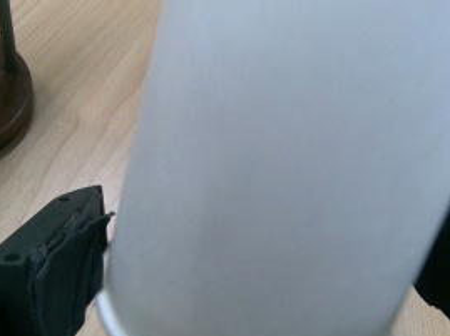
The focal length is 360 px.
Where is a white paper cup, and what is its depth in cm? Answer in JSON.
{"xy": [320, 101], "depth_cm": 5.4}
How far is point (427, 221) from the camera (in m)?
0.068
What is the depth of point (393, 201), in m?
0.061
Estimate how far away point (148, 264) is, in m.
0.076
